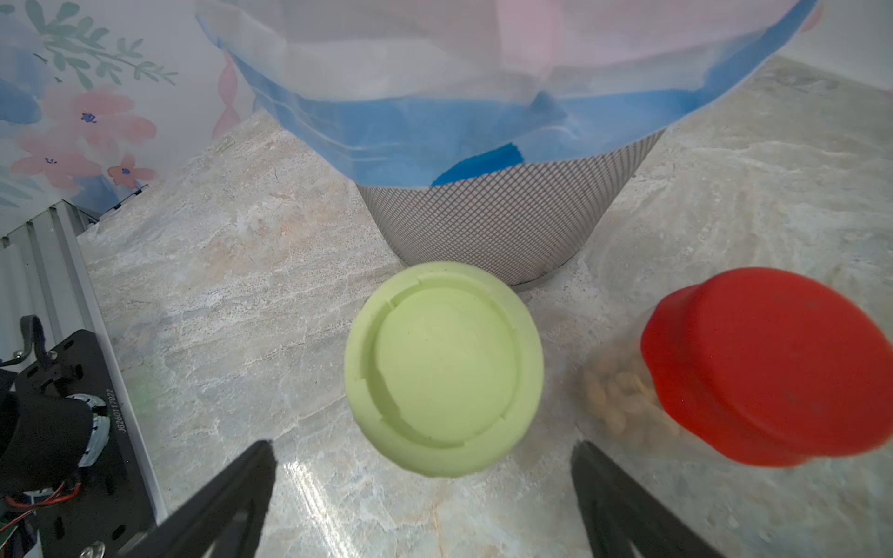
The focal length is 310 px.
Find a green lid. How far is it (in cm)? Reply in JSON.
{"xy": [444, 349], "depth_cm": 13.1}
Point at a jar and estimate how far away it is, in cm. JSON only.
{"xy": [749, 373], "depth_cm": 11.4}
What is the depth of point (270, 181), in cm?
36.7
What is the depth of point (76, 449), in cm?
23.1
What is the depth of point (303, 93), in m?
0.093
